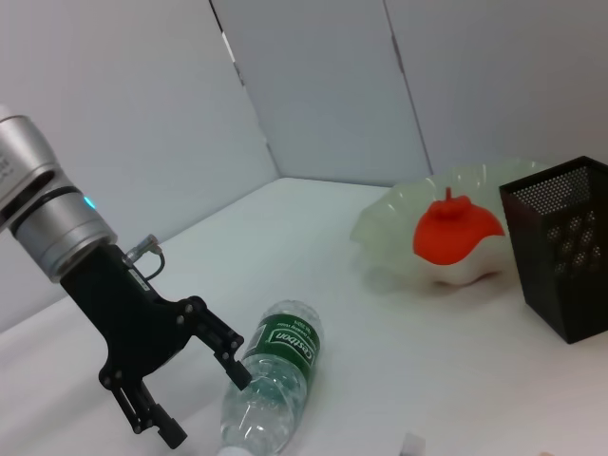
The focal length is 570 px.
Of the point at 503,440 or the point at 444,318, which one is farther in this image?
the point at 444,318

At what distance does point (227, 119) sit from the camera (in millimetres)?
1044

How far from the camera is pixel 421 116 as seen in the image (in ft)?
2.462

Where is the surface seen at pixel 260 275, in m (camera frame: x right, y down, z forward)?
(-0.064, 0.061, 0.745)

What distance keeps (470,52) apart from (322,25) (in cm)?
24.5

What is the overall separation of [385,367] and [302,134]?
1.892 feet

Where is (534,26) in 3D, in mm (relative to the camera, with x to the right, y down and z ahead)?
(220, -199, 570)

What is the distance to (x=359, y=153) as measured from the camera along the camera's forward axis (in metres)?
0.890

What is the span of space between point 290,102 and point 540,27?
47.5 cm

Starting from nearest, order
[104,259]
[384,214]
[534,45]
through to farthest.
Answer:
[104,259] → [534,45] → [384,214]

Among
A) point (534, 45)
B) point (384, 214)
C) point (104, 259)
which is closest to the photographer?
point (104, 259)

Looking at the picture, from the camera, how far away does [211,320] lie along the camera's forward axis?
426 mm

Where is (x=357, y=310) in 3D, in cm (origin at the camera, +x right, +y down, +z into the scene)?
(4.8, 8.2, 58.5)

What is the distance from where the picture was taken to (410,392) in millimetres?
449

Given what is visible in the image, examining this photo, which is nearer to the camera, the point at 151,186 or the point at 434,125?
the point at 434,125

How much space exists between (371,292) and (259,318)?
13.1 cm

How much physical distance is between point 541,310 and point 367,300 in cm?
18.2

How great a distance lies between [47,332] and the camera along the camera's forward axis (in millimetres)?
821

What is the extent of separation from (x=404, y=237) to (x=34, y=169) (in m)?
0.381

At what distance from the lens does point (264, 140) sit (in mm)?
1091

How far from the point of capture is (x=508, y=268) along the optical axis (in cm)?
55.4

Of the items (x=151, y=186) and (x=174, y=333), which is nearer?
(x=174, y=333)

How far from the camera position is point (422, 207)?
67.9cm
